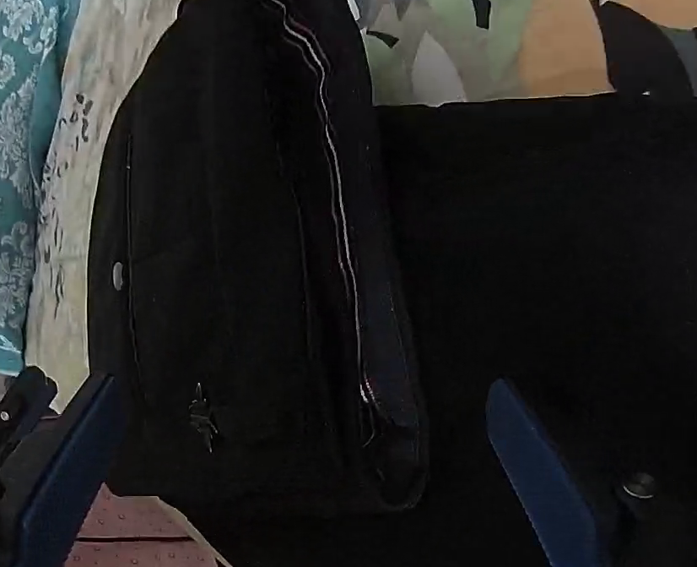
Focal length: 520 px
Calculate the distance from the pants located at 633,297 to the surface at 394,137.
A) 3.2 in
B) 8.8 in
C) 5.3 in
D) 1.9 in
A
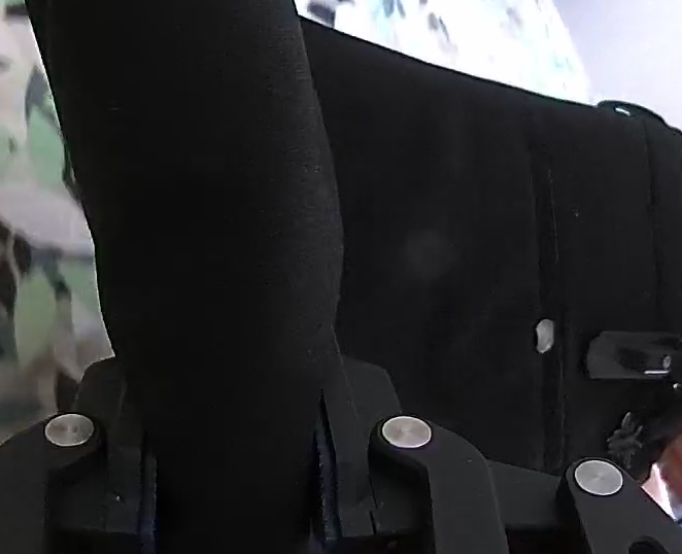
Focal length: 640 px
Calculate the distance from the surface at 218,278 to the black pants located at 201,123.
0.9 in
